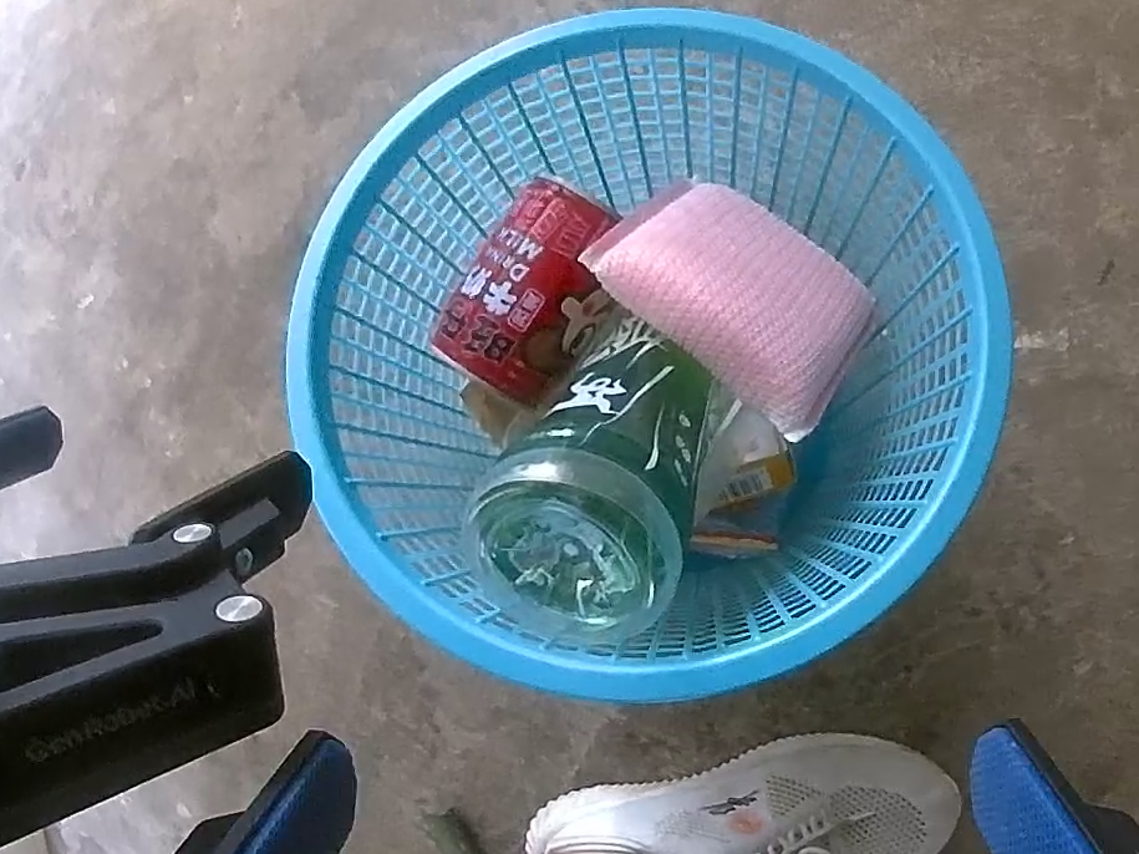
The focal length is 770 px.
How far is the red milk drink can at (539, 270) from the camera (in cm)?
31.2
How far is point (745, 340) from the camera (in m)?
0.273
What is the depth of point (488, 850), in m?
0.451
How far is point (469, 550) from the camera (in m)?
0.245
